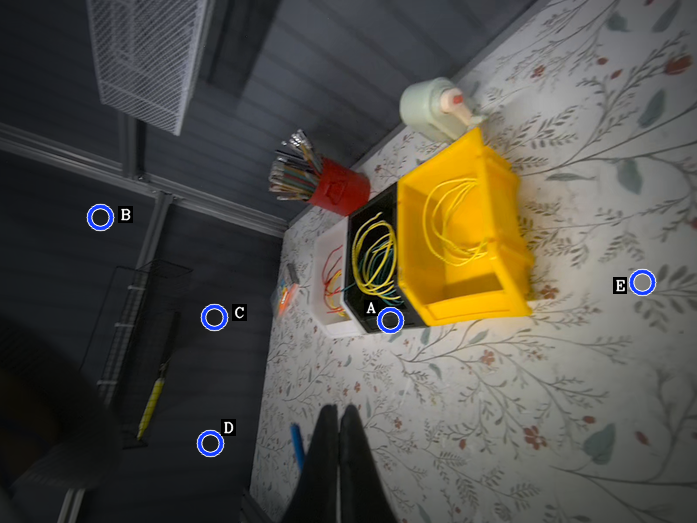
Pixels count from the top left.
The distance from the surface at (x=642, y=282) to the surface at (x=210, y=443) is 36.6 inches.
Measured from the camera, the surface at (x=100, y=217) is 29.7 inches away.
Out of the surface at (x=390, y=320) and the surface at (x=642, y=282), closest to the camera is the surface at (x=642, y=282).
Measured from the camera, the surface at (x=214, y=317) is 33.8 inches away.
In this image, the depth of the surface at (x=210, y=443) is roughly 31.1 inches.
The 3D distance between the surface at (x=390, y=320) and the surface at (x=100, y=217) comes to 31.9 inches.
